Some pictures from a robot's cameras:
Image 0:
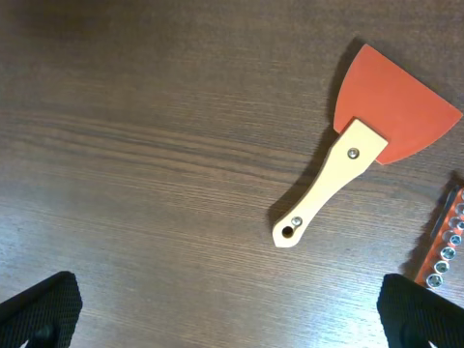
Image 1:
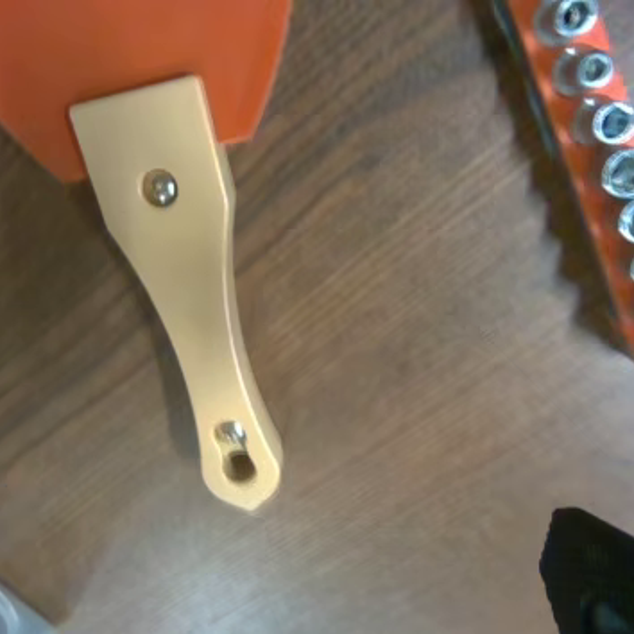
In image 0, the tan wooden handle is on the right.
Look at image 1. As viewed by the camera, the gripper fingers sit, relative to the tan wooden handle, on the right.
